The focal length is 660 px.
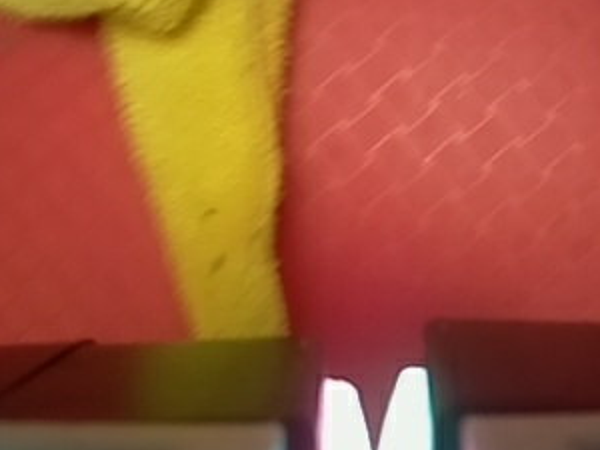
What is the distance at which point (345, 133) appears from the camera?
13.6cm

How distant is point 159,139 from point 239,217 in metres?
0.023

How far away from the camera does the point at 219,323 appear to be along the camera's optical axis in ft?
0.447

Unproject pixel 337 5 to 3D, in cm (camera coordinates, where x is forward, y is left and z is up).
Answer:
(13.4, -0.7, 4.6)

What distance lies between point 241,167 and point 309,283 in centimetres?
2.8

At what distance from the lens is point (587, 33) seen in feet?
0.424

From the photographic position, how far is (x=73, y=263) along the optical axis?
5.63 inches

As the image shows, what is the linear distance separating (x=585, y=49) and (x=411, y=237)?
0.053 meters

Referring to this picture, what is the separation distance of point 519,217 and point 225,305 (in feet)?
0.204

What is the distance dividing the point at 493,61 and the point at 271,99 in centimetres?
4.7

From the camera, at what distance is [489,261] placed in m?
0.134

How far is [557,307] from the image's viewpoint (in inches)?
5.24

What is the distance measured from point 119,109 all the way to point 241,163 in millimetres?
30

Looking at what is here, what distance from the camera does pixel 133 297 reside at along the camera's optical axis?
14.2cm

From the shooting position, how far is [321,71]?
0.135 meters

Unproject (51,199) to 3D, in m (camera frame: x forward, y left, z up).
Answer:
(0.143, 0.053, 0.005)

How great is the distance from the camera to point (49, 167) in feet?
0.469

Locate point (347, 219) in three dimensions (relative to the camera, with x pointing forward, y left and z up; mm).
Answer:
(137, -10, 1)
